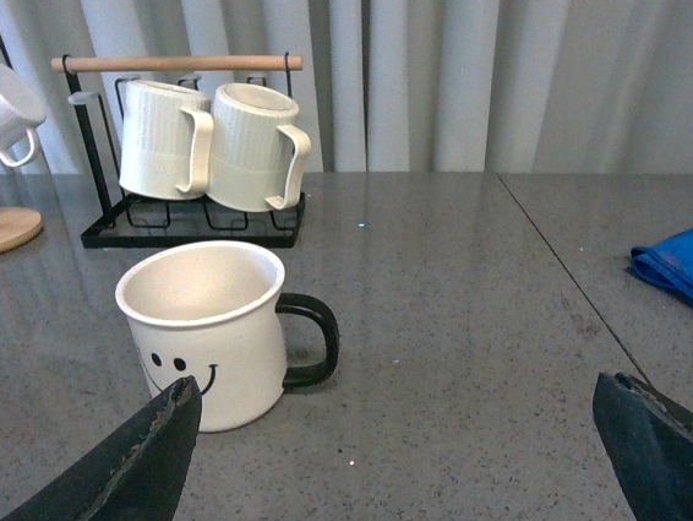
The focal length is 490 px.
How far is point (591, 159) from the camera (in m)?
0.748
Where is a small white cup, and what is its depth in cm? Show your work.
Position in the image: (167, 126)
Edges: (163, 199), (170, 85)
Size in pixels = √((170 − 163)² + (199 − 85)²) = 114 px
Physical size ≈ 10.3 cm
Depth = focal length × physical size / size in pixels = 490 × 10.3 / 114 = 44.3 cm
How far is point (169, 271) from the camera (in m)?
0.317
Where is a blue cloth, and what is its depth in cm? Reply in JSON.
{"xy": [692, 264], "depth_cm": 41.4}
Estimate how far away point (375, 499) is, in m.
0.255
